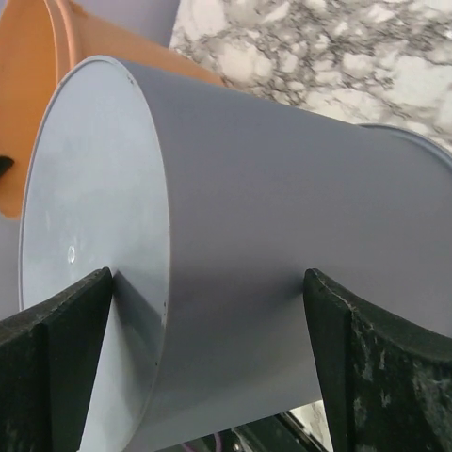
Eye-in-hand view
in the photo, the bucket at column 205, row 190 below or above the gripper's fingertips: above
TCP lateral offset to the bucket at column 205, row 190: left 0.1 centimeters
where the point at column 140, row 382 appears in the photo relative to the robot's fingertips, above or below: below
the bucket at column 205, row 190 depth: 12.4 centimeters
